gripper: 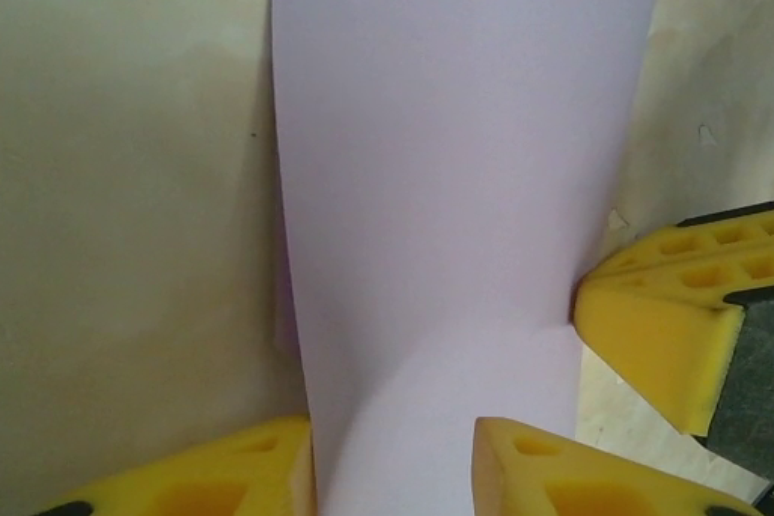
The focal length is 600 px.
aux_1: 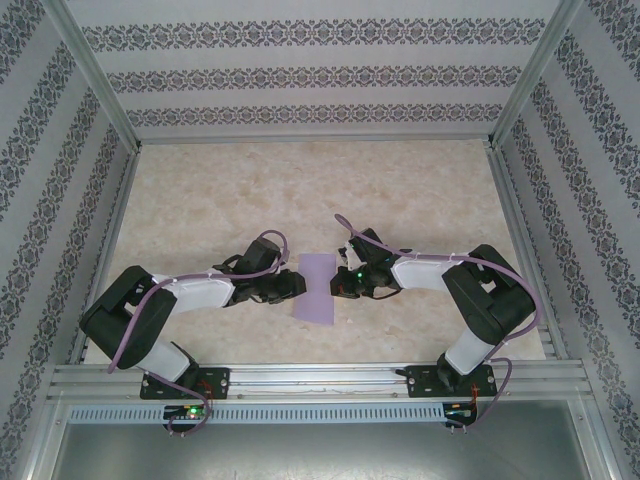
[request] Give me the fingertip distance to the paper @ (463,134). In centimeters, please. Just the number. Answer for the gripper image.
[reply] 5.7
